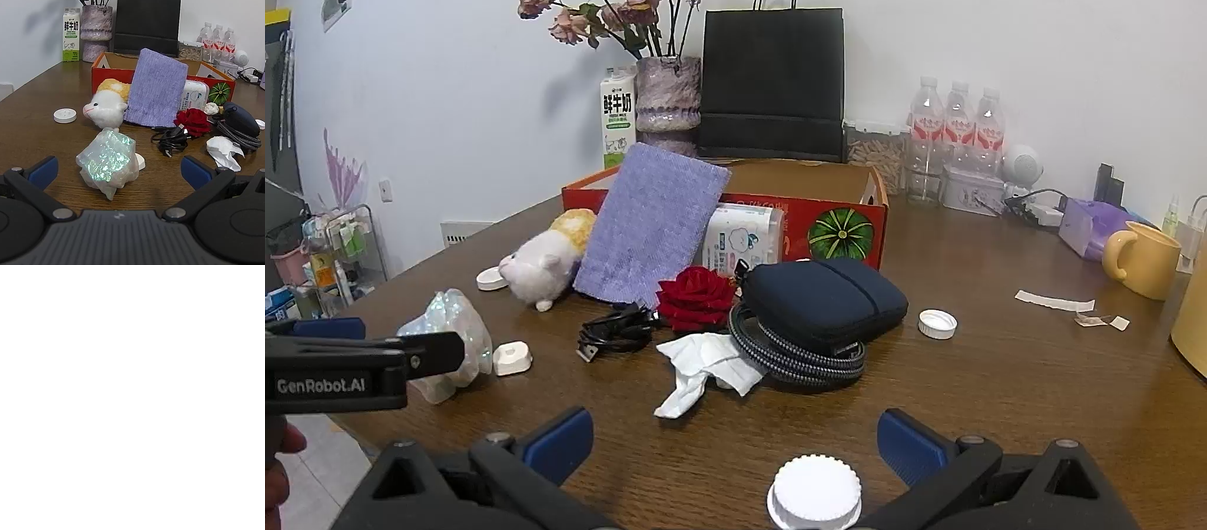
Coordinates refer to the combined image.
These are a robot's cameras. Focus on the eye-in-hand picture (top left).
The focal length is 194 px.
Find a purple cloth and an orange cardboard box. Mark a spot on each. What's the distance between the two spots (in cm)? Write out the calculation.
Purple cloth: at (156, 92), depth ≈ 34.1 cm
Orange cardboard box: at (223, 85), depth ≈ 39.6 cm
Gap across the image ≈ 17.5 cm
Depth gap = 39.6 - 34.1 = 5.5 cm
Distance = √(gap across the image² + depth gap²) = √(17.5² + 5.5²) = 18.3 cm
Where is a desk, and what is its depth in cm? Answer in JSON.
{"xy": [18, 118], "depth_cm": 32.9}
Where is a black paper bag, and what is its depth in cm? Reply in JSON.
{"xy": [147, 19], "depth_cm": 70.5}
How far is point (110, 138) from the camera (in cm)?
18.5
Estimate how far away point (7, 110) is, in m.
0.353
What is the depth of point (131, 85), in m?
0.340
